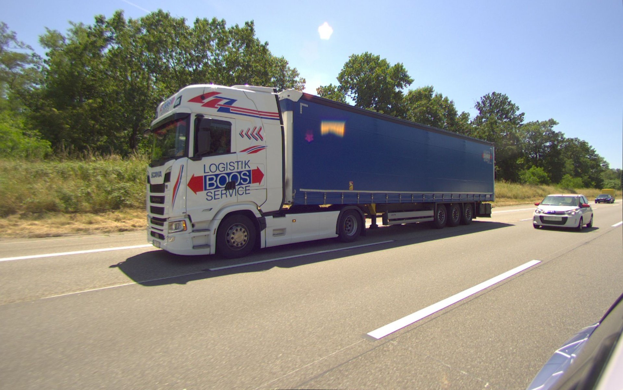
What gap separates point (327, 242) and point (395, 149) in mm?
4091

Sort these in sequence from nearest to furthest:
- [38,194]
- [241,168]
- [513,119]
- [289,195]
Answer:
[241,168]
[289,195]
[38,194]
[513,119]

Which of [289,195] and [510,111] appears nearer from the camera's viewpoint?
[289,195]

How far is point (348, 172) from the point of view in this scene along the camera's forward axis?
947cm

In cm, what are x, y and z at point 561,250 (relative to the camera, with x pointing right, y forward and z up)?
(647, 818, -143)

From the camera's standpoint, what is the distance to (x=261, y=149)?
301 inches

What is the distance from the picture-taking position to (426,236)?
10571mm

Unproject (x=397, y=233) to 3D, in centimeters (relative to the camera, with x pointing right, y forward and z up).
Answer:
(319, 1141, -144)

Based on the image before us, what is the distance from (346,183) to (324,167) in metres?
0.96

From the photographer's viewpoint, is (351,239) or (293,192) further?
(351,239)

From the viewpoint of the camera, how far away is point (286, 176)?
318 inches

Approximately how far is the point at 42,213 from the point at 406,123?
1360 cm

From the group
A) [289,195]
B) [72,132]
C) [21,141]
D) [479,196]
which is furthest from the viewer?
[72,132]

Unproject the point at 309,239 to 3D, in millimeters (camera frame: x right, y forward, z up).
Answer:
(47, 8501, -1222)

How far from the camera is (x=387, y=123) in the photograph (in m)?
10.8

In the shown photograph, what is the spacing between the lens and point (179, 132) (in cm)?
816

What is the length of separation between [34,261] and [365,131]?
8.85 m

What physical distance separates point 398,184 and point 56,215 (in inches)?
492

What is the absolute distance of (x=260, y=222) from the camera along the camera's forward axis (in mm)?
7648

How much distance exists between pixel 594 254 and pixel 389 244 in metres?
4.74

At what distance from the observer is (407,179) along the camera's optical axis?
1150 cm

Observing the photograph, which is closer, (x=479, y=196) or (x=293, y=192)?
(x=293, y=192)

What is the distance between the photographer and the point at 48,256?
733cm
